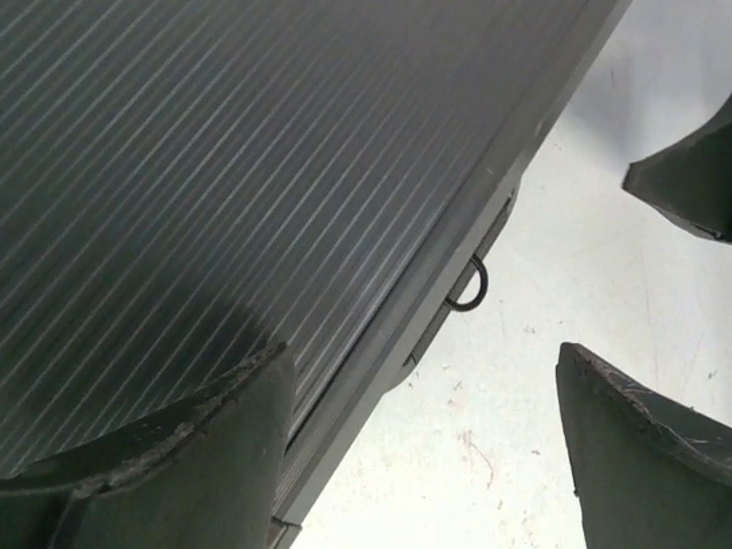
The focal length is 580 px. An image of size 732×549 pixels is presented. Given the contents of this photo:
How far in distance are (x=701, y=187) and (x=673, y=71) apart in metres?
0.13

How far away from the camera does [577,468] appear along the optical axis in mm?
122

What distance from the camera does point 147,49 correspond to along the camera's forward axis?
141 mm

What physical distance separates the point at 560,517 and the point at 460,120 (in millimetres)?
278

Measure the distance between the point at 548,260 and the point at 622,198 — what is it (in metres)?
0.08

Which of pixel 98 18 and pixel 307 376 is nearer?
pixel 98 18

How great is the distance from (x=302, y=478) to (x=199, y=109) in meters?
0.10

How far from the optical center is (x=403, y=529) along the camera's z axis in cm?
29.5

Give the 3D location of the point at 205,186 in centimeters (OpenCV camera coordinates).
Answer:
(-3.9, -2.2, 14.8)

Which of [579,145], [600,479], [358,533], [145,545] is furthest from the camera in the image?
[579,145]

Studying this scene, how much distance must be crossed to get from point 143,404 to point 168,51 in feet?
0.27

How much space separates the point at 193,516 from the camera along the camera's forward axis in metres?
0.09

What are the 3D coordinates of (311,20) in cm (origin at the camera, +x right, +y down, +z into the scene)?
(-1.4, -6.8, 15.8)

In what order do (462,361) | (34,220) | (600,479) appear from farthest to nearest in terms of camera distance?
1. (462,361)
2. (34,220)
3. (600,479)

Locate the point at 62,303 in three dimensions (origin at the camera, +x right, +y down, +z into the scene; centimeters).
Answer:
(-6.6, 0.6, 13.5)

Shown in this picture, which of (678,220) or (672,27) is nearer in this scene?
(678,220)

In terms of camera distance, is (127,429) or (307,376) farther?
(307,376)

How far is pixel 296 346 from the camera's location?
161mm

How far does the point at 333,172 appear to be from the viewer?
16.3cm

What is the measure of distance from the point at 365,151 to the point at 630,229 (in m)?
0.26

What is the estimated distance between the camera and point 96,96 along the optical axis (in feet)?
0.45

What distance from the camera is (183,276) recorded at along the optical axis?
14.7 centimetres

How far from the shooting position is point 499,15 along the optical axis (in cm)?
18.6
